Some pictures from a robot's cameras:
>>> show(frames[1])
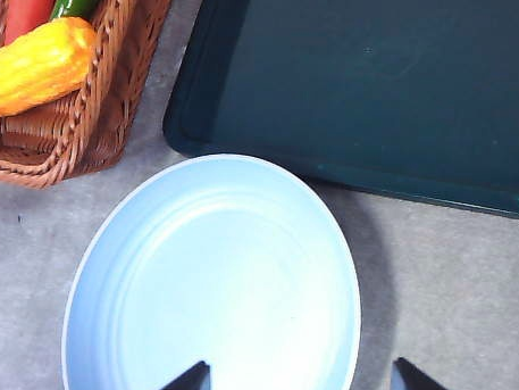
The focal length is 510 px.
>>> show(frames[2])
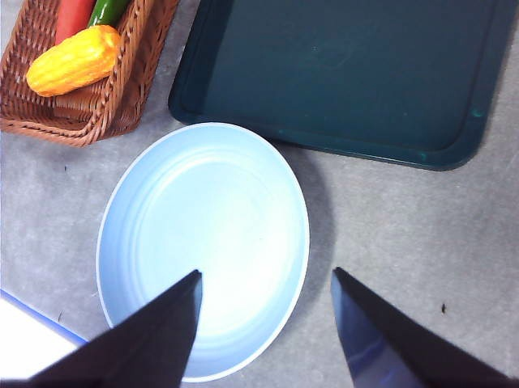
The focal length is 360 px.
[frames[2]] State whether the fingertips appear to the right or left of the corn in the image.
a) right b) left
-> a) right
